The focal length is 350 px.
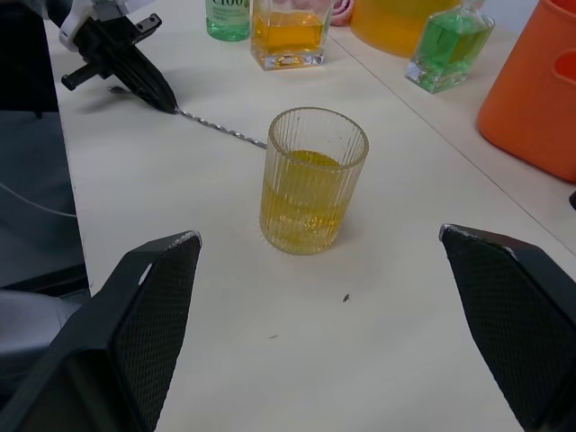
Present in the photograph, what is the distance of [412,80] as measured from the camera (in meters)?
0.504

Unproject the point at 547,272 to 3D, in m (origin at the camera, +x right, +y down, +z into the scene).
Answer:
(0.051, 0.011, 0.069)

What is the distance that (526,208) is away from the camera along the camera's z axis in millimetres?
360

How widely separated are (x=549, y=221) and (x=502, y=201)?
1.85 inches

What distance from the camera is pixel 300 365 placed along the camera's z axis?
8.99 inches

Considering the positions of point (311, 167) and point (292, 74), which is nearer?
point (311, 167)

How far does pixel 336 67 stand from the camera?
19.96 inches

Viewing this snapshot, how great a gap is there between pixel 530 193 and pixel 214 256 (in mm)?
340

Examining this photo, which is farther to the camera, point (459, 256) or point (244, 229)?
point (244, 229)

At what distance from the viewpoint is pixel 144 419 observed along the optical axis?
0.065 m

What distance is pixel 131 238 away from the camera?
271 millimetres

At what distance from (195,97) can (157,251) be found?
1.201 ft

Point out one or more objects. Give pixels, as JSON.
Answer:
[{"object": "glass", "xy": [315, 180]}]

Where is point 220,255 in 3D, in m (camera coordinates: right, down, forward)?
(-0.052, 0.032, 0.275)

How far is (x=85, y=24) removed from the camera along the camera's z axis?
0.319 metres

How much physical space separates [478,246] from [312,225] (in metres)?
0.175

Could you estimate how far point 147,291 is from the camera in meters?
0.067

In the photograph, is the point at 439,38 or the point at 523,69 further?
the point at 439,38
